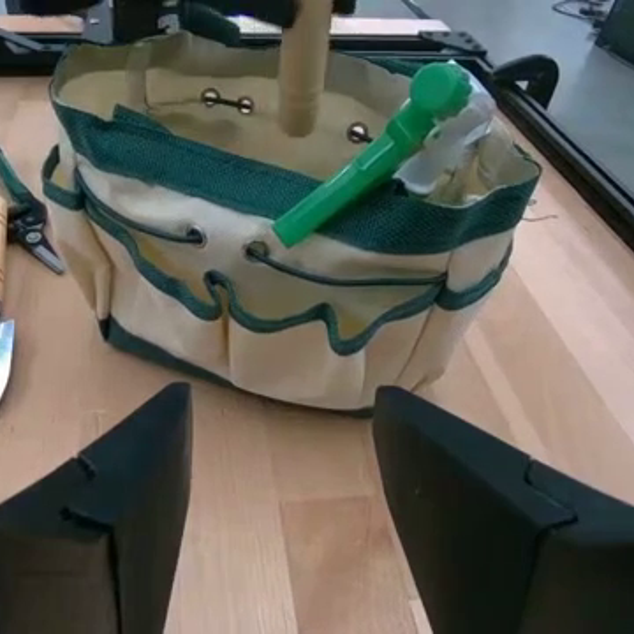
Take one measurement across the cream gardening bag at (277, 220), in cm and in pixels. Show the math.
Physical size ≈ 19.3 cm
Endpoints: (45, 177), (505, 264)
Size in pixels = √((505 - 45)² + (264 - 177)²) = 468 px
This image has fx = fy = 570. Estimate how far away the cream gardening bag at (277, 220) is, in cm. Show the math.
Distance from the camera = focal length × physical size / size in pixels = 570 × 19.3 / 468 = 23.5 cm
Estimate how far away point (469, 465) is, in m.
0.072
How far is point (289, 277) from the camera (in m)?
0.222
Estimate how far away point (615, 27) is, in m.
3.069
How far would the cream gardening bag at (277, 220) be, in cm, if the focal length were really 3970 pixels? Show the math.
Distance from the camera = focal length × physical size / size in pixels = 3970 × 19.3 / 468 = 163.7 cm
